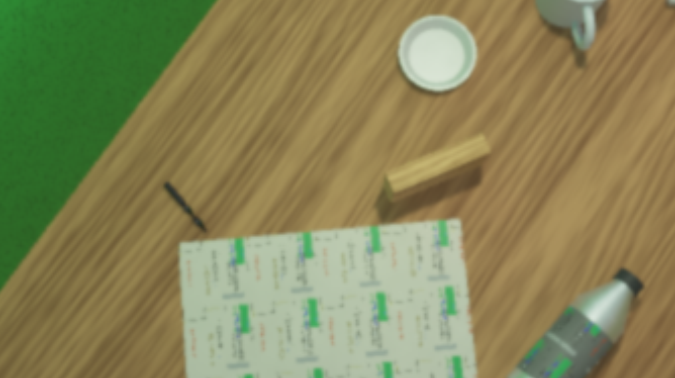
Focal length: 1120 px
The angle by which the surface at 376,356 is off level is 0°.
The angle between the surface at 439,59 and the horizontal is 0°.
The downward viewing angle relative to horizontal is 81°.
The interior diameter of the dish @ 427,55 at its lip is 3 inches.
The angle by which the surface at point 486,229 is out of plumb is 90°.
